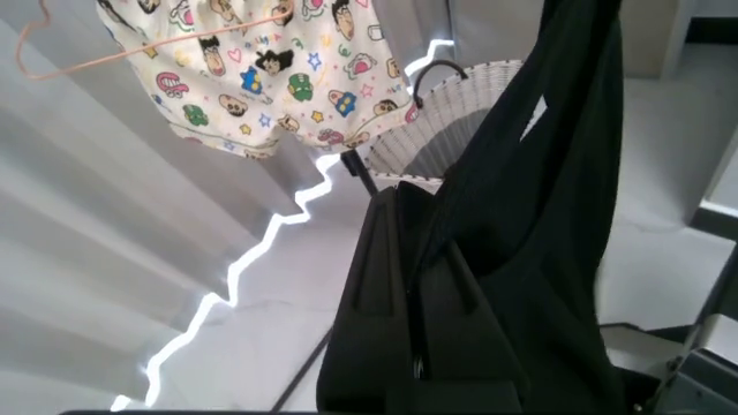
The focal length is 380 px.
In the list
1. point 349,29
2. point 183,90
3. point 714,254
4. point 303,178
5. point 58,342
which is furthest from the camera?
point 303,178

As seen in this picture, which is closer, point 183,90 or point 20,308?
point 183,90

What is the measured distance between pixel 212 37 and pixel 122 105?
1.804 ft

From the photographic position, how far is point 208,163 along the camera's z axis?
46.57 inches

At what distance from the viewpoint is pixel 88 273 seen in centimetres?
104.7

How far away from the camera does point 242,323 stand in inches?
50.65

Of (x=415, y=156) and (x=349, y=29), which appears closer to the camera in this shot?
(x=349, y=29)

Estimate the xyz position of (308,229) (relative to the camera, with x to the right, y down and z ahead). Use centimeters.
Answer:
(-21.3, 7.3, 142.4)

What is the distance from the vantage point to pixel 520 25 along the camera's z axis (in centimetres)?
143.9

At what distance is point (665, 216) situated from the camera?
3.299ft

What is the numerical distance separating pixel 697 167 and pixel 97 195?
166.4 cm

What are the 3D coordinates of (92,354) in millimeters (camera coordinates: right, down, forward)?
(-832, 439, 1137)

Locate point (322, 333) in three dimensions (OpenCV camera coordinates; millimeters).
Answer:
(-131, 380, 1160)

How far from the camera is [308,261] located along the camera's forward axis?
134.3cm

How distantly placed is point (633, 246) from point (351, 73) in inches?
35.09

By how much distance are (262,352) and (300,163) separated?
68.1 centimetres

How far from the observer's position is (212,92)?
65.6 cm

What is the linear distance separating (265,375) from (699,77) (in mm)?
1695

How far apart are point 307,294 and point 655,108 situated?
1.304 metres

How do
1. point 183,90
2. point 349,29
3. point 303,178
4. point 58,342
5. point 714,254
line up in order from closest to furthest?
point 349,29 → point 183,90 → point 714,254 → point 58,342 → point 303,178

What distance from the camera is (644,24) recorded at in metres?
1.190

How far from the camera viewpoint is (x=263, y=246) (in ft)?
4.730

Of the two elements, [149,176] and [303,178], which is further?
[303,178]
